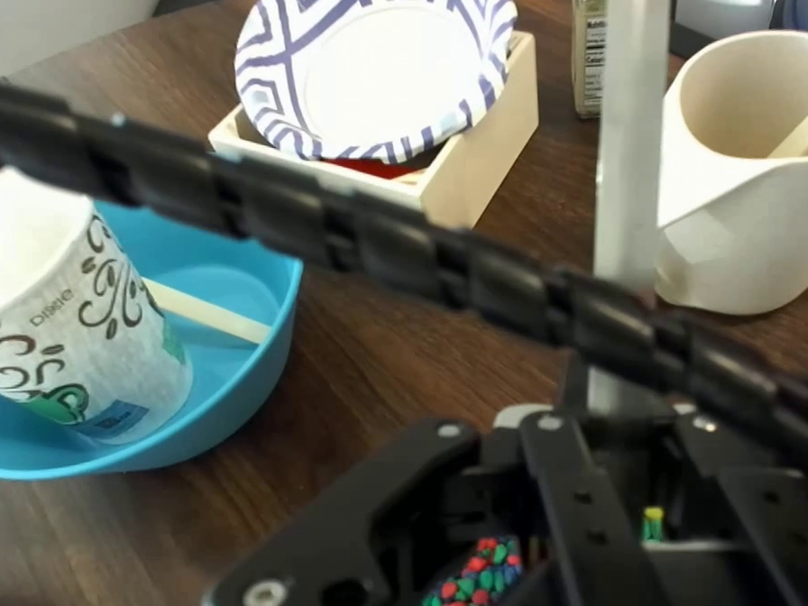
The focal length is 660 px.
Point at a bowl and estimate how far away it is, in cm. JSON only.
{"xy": [371, 75], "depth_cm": 39.1}
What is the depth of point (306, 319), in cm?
36.2
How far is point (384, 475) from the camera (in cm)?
11.1
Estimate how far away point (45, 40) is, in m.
1.128
